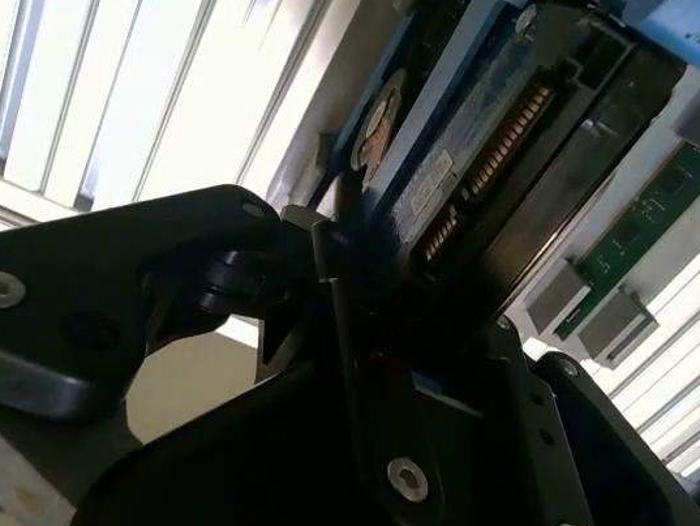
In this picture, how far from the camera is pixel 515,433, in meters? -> 0.081 meters
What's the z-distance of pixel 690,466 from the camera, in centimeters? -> 35.1 centimeters
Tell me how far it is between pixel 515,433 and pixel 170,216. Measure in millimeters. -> 69 millimeters
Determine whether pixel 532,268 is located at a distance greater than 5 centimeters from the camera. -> yes
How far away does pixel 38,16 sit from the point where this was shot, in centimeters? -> 21.1 centimeters
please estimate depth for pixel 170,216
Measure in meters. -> 0.092 meters
